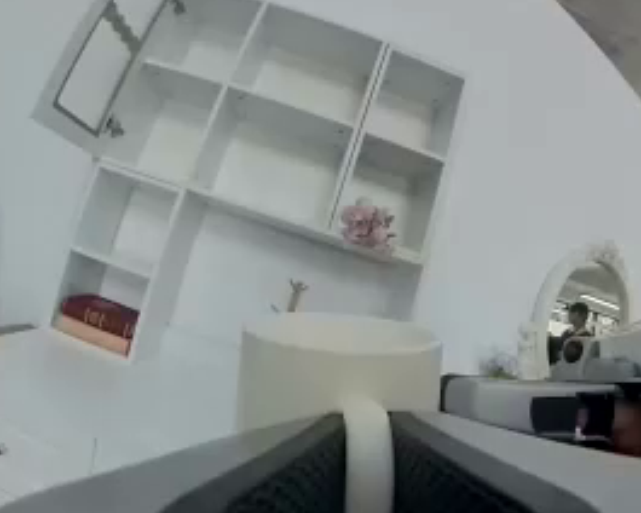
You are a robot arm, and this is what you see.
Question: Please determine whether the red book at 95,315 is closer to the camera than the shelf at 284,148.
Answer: yes

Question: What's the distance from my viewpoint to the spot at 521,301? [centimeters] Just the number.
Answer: 126.5

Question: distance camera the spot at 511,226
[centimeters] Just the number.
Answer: 128.0

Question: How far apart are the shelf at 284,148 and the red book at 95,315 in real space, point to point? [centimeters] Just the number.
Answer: 78.1

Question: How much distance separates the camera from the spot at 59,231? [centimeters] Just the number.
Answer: 116.0

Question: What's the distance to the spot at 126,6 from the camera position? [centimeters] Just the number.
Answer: 78.0

